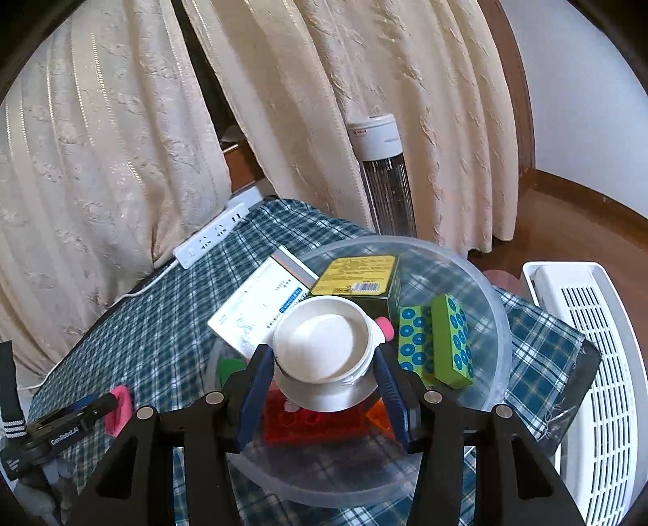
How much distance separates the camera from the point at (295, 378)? 107 millimeters.
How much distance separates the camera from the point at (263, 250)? 376 millimeters.
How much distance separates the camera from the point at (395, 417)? 77 millimeters.
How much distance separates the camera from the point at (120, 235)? 378 millimeters.
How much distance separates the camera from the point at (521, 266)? 1027 millimeters.
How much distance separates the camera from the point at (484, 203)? 943 millimeters.
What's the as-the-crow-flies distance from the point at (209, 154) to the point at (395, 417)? 496 millimeters.
